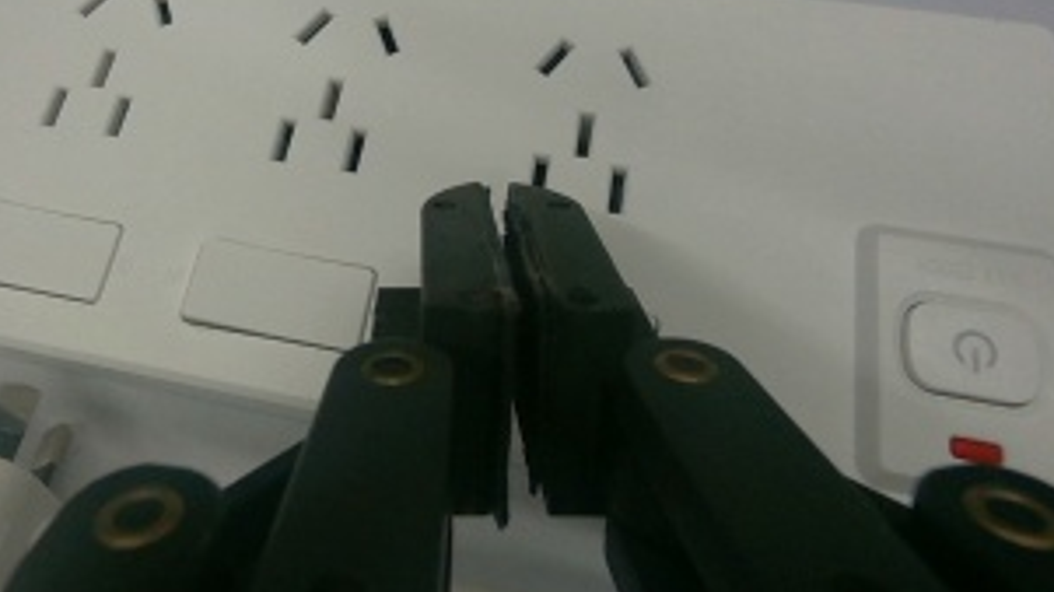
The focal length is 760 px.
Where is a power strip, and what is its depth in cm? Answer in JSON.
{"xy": [166, 117], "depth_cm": 13.5}
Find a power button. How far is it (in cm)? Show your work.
Position in the image: (968, 345)
Edges: (905, 340), (1036, 360)
Span in pixels = sqrt((1036 - 905)**2 + (360 - 340)**2) = 133 px
Real span ~ 1.8 cm
Depth = focal length * real span / span in pixels = 760 * 1.8 / 133 = 10.3 cm
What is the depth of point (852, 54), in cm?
13.0
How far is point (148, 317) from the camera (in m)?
0.122
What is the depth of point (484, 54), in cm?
13.6
